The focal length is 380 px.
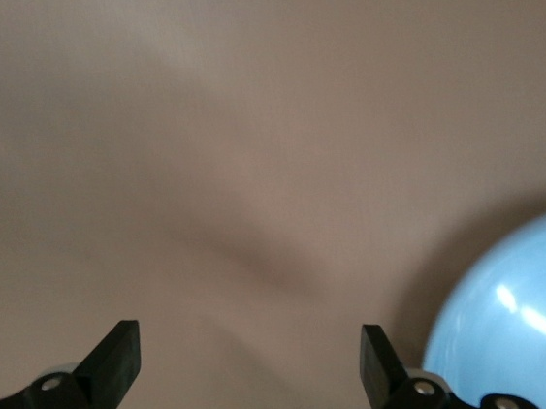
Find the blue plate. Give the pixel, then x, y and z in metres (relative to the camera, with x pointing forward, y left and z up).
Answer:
(513, 331), at (0.209, -0.135, -0.071)

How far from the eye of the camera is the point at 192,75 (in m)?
0.204

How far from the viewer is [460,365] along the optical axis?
20.9 centimetres

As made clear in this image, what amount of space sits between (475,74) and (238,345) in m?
0.199

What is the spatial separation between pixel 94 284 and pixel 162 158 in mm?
83

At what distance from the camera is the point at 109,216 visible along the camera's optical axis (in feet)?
0.695

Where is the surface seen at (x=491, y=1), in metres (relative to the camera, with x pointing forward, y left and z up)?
(0.195, -0.116, 0.108)

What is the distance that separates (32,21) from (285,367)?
0.240 m

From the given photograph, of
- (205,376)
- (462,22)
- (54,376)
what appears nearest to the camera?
(54,376)

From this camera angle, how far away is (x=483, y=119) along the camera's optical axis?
201mm

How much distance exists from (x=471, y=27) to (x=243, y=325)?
205mm

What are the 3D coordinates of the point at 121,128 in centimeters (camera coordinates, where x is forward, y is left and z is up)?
(20.8, 8.4, 4.2)

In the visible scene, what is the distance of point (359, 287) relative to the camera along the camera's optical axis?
21.1cm

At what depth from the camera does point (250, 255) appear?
21.1 centimetres

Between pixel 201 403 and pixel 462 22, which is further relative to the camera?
pixel 201 403

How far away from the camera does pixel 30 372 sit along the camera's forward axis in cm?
22.1

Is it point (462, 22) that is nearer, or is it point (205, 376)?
point (462, 22)

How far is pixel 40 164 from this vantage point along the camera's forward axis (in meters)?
0.211
